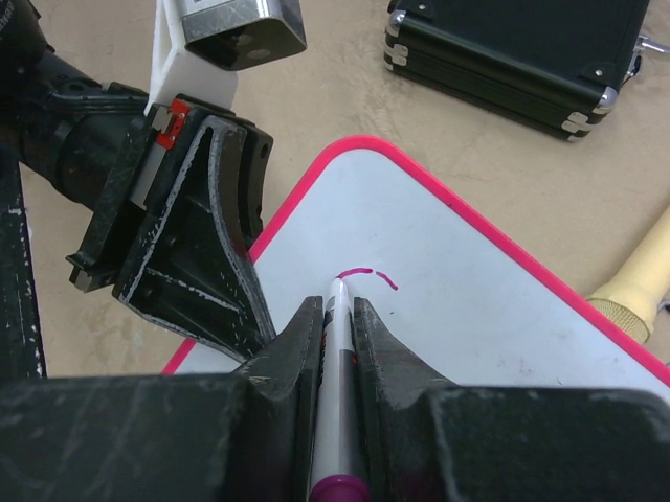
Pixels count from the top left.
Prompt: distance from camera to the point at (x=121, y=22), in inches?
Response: 17.0 in.

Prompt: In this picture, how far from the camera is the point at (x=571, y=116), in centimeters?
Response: Maybe 35.8 cm.

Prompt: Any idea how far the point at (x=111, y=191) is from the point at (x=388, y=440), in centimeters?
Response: I'd say 16.0 cm.

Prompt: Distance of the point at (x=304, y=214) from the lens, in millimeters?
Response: The depth is 191 mm.

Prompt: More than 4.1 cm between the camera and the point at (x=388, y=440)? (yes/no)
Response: yes

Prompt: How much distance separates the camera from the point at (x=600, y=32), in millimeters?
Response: Close to 354 mm.

